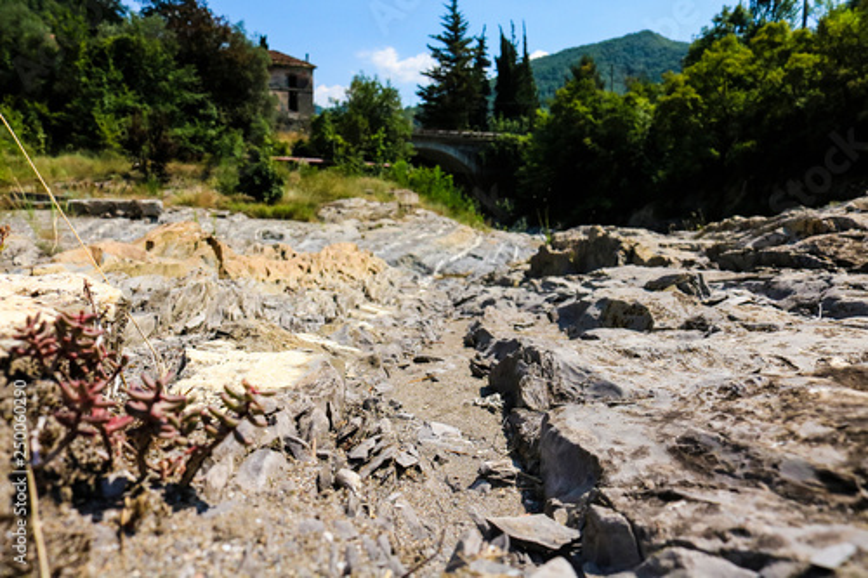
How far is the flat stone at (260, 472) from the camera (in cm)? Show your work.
Opposite edges: (279, 451), (241, 489)
Actual size ≈ 18.3 cm
Apparent size = √((279 − 241)² + (489 − 451)²) = 54 px
Focal length ≈ 500 px
Distance from the camera = focal length × actual size ÷ apparent size = 500 × 18.3 ÷ 54 = 169.4 cm
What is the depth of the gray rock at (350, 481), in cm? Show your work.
Opposite edges: (335, 472), (362, 486)
Actual size ≈ 11.0 cm
Apparent size = √((362 − 335)² + (486 − 472)²) = 30 px
Distance from the camera = focal length × actual size ÷ apparent size = 500 × 11.0 ÷ 30 = 183.3 cm
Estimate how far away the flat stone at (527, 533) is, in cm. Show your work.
Opposite edges: (488, 517), (574, 541)
Actual size ≈ 28.3 cm
Apparent size = √((574 − 488)² + (541 − 517)²) = 89 px
Distance from the camera = focal length × actual size ÷ apparent size = 500 × 28.3 ÷ 89 = 159.0 cm
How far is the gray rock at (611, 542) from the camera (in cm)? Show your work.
Opposite edges: (610, 508), (610, 571)
Actual size ≈ 17.6 cm
Apparent size = 571 − 508 = 63 px
Distance from the camera = focal length × actual size ÷ apparent size = 500 × 17.6 ÷ 63 = 139.7 cm
